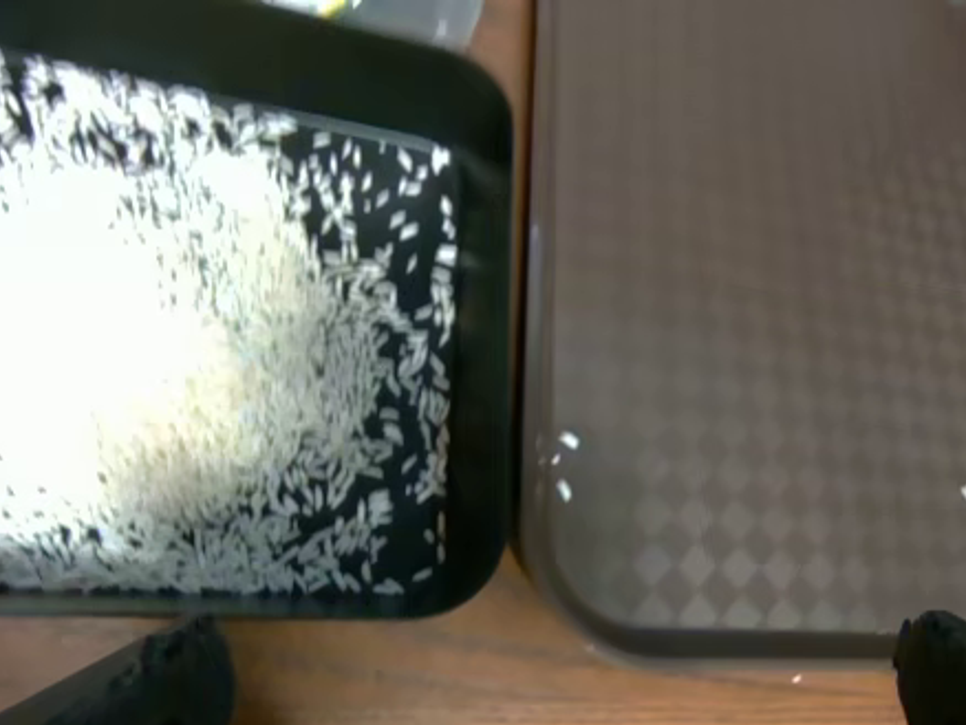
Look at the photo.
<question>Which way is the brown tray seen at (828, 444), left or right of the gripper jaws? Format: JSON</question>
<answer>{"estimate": "right"}</answer>
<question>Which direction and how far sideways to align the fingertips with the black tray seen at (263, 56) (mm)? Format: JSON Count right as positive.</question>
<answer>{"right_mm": -104}</answer>
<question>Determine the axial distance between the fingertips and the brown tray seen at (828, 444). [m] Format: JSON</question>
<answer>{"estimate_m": 0.19}</answer>
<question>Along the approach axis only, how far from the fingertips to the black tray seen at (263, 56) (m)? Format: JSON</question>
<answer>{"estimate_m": 0.20}</answer>
